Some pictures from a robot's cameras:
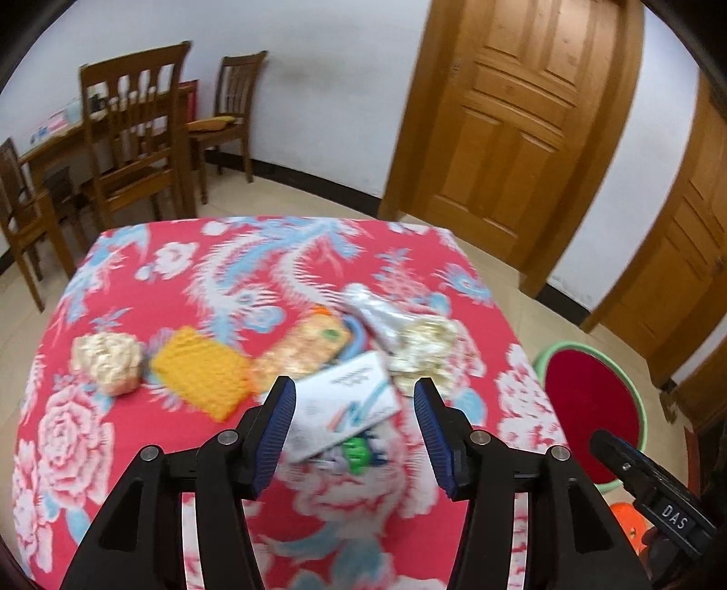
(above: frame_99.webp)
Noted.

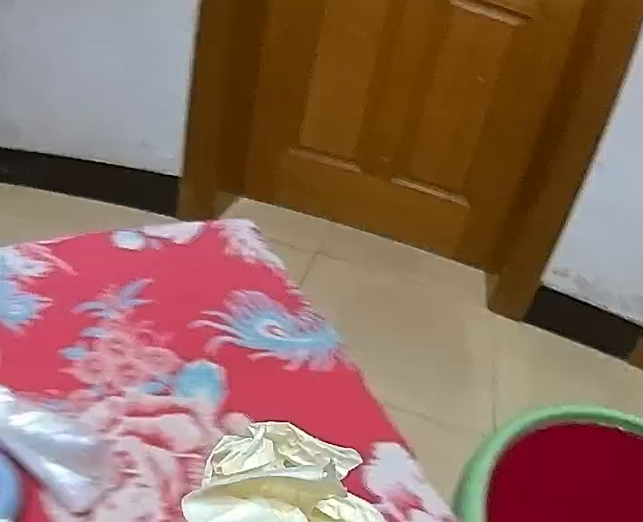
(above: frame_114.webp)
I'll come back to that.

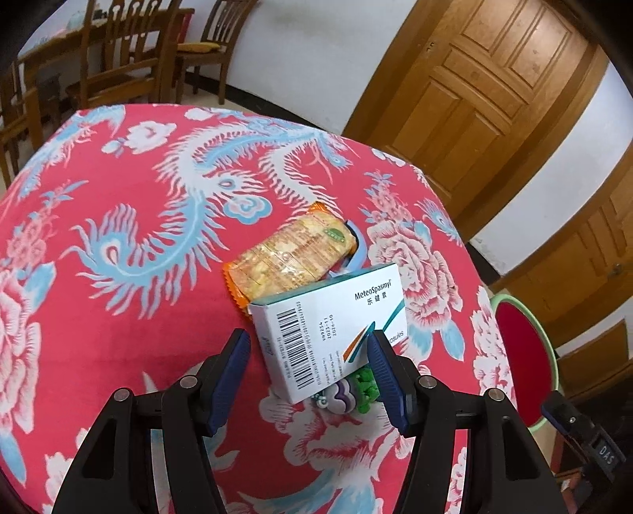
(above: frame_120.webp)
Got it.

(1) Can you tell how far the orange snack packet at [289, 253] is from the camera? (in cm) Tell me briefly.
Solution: Roughly 14.2 centimeters.
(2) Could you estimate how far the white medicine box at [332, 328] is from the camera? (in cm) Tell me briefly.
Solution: The depth is 11.4 centimeters.
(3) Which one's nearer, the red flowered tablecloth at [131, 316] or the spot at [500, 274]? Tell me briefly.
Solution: The red flowered tablecloth at [131, 316] is closer to the camera.
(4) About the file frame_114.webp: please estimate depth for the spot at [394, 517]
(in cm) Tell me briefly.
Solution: Maybe 23.8 centimeters.
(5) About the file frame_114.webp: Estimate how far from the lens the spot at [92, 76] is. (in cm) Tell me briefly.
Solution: I'd say 140.4 centimeters.
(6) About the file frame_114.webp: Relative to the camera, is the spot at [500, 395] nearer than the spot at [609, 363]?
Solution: yes
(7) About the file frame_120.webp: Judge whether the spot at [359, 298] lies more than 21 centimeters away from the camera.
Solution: no
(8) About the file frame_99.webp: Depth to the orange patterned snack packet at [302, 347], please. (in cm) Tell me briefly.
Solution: Roughly 21.4 centimeters from the viewpoint.
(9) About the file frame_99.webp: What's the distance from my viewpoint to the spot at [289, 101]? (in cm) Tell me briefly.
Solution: Looks like 127.7 centimeters.
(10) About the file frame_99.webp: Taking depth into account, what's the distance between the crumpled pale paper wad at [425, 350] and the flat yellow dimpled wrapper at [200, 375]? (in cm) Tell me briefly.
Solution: roughly 17.2 centimeters
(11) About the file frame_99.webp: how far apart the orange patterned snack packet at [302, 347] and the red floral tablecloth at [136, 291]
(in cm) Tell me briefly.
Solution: approx 21.2 centimeters
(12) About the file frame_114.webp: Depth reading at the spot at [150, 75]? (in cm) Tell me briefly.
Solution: Depth: 137.9 centimeters.
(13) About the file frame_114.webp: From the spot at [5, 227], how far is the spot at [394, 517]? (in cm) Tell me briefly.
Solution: The distance is about 149.6 centimeters.
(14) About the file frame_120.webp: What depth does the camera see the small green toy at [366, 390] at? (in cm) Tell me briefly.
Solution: Estimated at 11.6 centimeters.
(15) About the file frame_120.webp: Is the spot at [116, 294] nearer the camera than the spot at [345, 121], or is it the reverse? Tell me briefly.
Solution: The spot at [116, 294].
